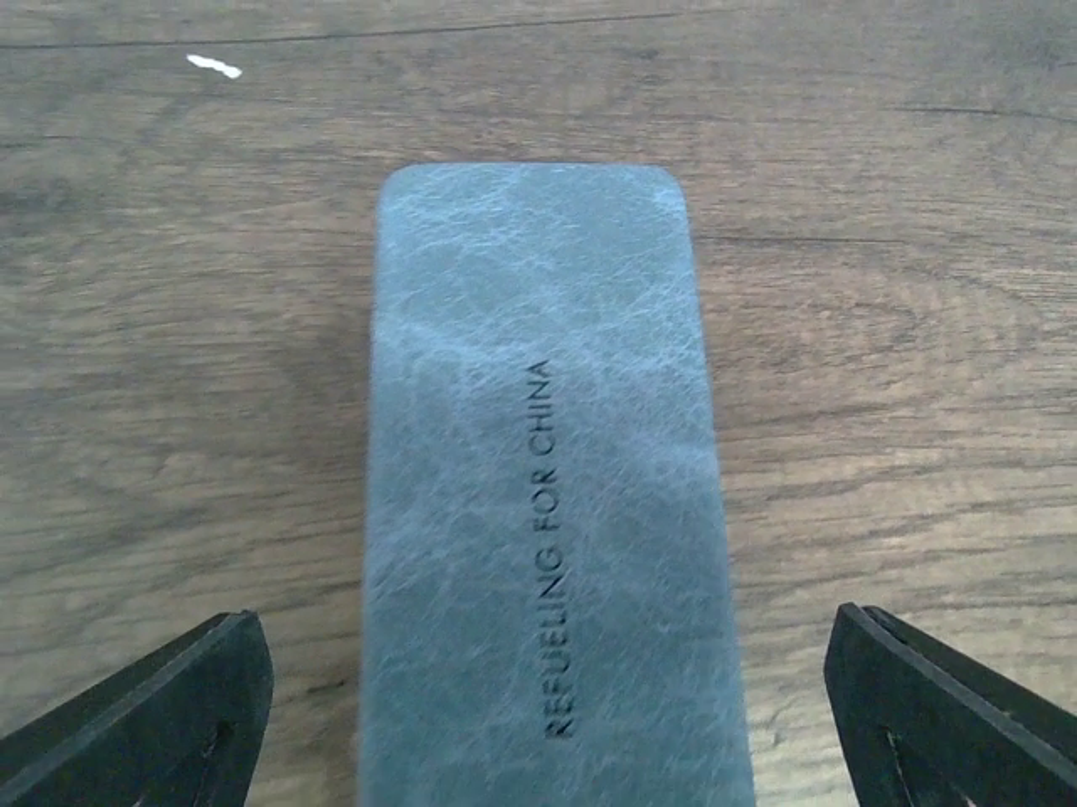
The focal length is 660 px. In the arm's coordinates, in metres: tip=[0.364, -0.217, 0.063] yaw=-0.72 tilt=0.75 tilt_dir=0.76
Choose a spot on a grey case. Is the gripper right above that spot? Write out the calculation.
Grey case: pixel (551, 664)
Going straight down, the gripper lands at: (540, 645)
Error right in the image ≈ 0.002 m
Error up in the image ≈ -0.004 m
Image right, in the arm's axes = (cos(yaw), sin(yaw)) = (cos(-0.72), sin(-0.72)) = (0.752, -0.659)
Image up, in the arm's axes = (-sin(yaw), cos(yaw)) = (0.659, 0.752)
Move = error right · image right + error up · image up = 0.002 · (0.752, -0.659) + (-0.004) · (0.659, 0.752) = (-0.001, -0.004) m
New position = tip + move = (0.364, -0.217) + (-0.001, -0.004) = (0.363, -0.221) m
Distance to move = √((-0.001)² + (-0.004)²) = 0.004 m
Lined up (within 0.02 m)? 0.004 < 0.02, so yes
